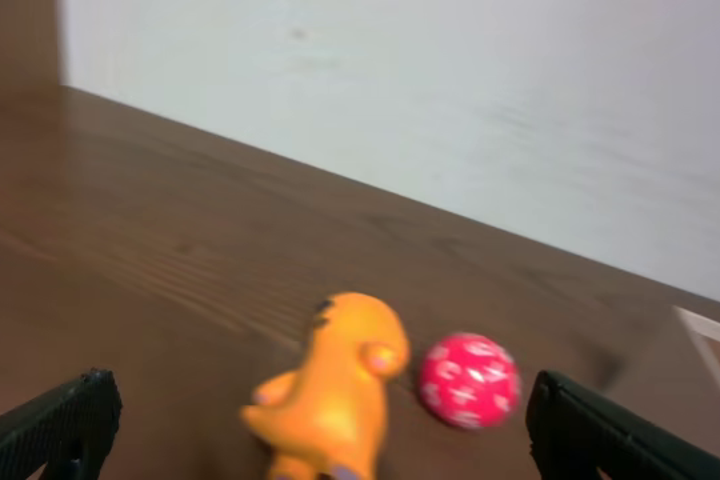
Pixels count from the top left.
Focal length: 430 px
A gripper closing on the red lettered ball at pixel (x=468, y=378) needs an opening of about 6.4 cm.
